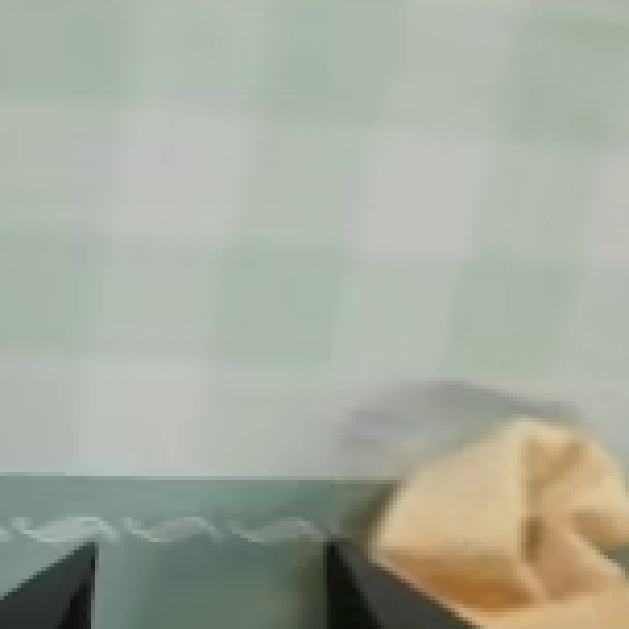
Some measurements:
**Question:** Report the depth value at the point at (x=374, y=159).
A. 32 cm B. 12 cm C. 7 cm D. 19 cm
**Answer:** A

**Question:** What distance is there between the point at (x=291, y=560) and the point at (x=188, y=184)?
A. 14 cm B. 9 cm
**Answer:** A

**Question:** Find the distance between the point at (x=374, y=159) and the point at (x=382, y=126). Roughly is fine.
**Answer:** 1 cm.

